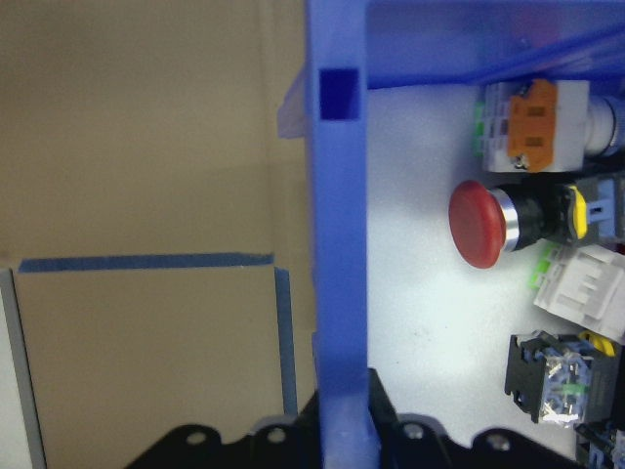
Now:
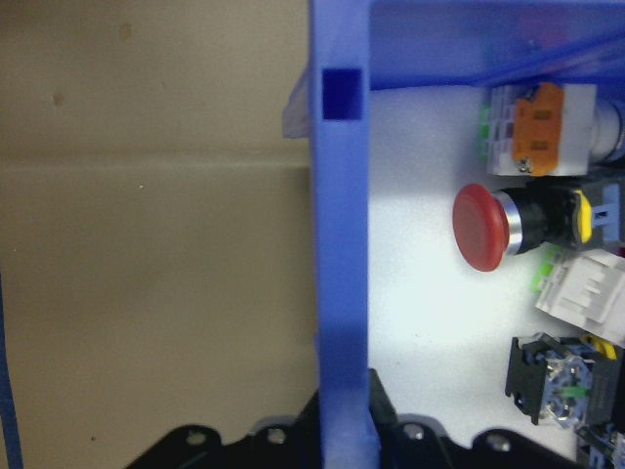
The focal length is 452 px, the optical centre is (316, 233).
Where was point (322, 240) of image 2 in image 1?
moved
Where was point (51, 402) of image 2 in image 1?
out of view
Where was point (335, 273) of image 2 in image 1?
moved
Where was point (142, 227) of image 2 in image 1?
out of view
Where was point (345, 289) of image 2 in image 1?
moved
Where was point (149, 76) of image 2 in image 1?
out of view
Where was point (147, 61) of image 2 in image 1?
out of view
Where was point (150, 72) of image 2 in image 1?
out of view
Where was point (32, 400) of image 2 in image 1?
out of view
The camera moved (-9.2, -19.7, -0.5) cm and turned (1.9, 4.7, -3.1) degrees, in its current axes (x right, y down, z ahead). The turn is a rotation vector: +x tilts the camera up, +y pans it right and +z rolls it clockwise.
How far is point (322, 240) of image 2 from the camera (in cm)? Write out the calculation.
Match in image 1: it moved, so can't triangulate
Estimated depth ≈ 10.1 cm
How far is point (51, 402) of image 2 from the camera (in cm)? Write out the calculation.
Match in image 1: out of view, so can't triangulate
Estimated depth ≈ 28.0 cm
